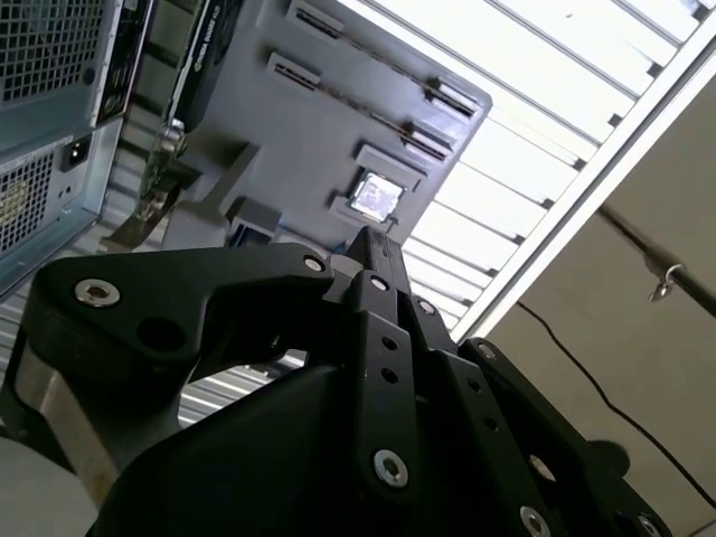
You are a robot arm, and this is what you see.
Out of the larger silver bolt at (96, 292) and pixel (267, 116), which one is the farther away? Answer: Pixel (267, 116), it's more distant.
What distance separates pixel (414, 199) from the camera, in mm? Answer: Looks like 367 mm.
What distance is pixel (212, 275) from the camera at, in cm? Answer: Maybe 8.8 cm.
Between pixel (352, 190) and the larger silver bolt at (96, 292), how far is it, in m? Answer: Somewhere around 0.296 m.
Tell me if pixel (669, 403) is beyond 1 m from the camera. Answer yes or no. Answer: Yes
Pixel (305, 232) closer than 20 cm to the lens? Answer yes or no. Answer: No
